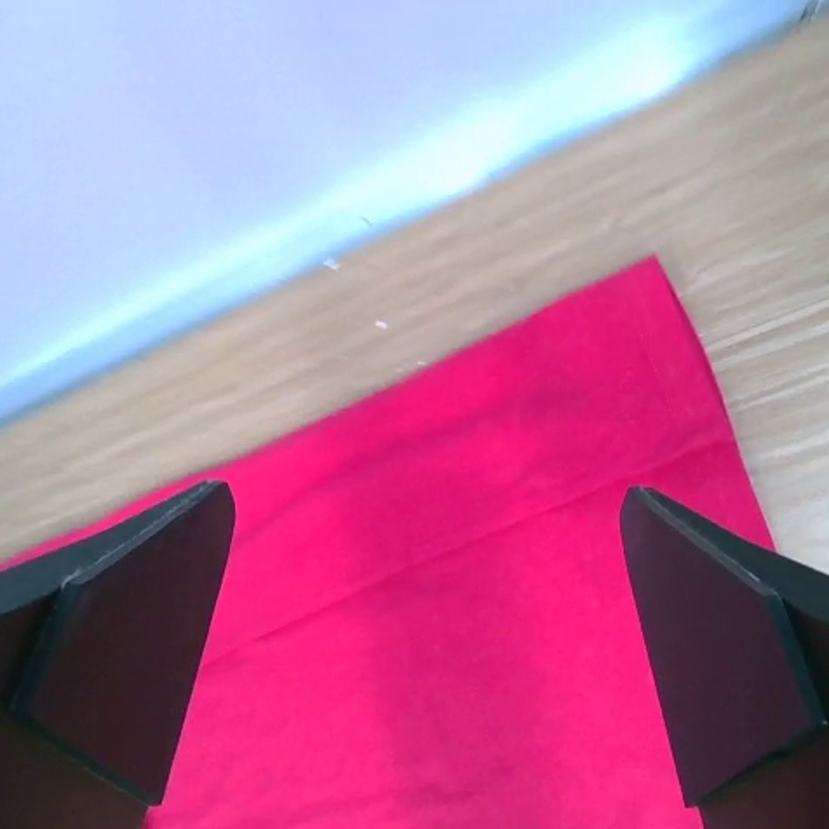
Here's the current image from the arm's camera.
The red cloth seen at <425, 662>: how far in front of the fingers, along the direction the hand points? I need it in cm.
~6.0 cm
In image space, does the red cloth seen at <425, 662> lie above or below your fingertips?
below
